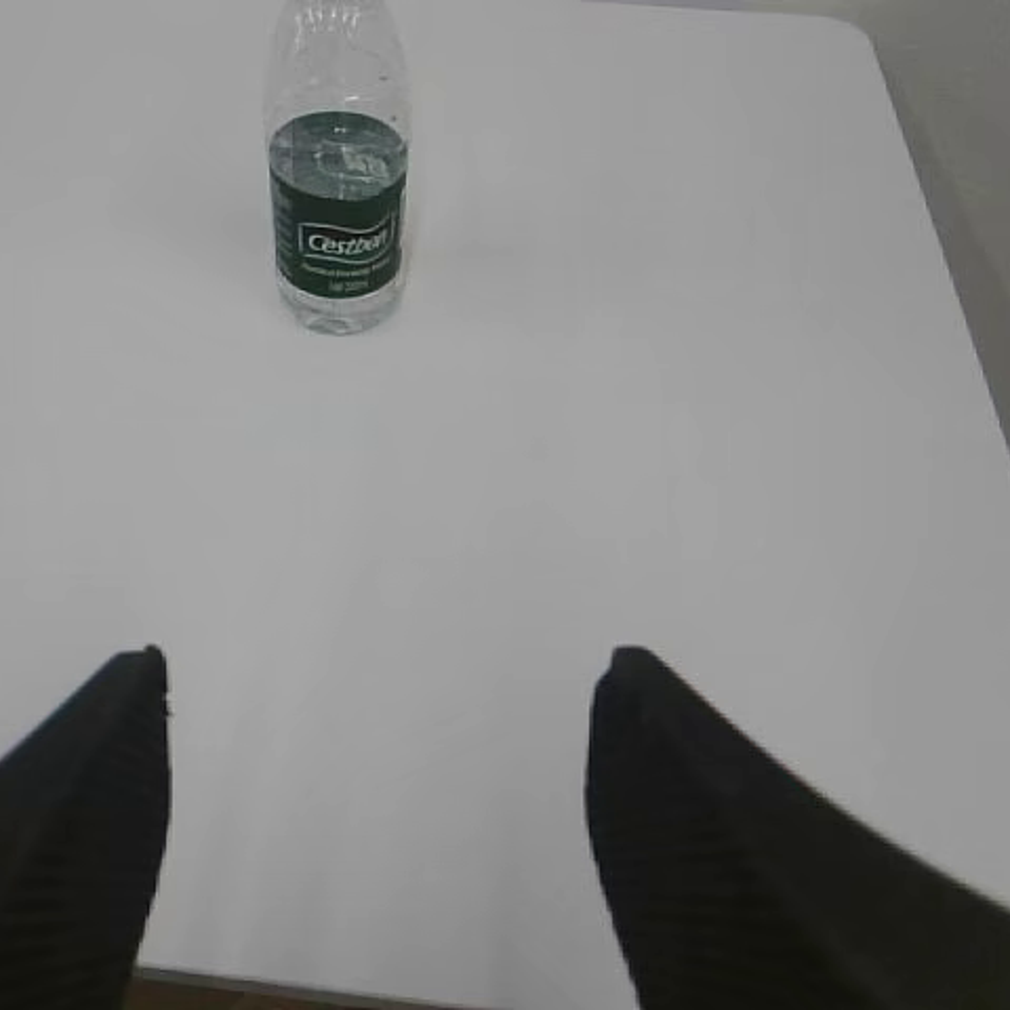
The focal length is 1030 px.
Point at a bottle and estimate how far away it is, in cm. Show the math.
Pixel: (339, 106)
Edges: (270, 167), (405, 167)
Size in the image = 405 - 270 = 135 px
Physical size: about 5.5 cm
Depth = focal length * physical size / size in the image = 1030 * 5.5 / 135 = 42.0 cm
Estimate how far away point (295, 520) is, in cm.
41.3
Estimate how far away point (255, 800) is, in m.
0.343
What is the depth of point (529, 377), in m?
0.464
